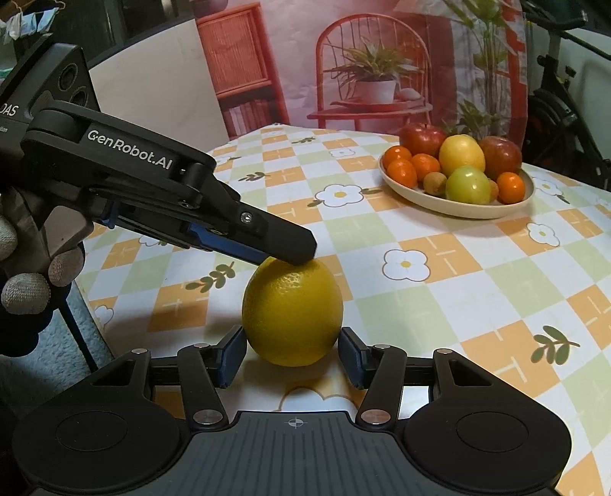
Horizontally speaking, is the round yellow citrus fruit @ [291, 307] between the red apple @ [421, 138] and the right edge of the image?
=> No.
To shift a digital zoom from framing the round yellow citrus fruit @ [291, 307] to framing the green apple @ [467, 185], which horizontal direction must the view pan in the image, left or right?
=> Right.
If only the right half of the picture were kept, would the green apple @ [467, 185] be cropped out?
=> No.
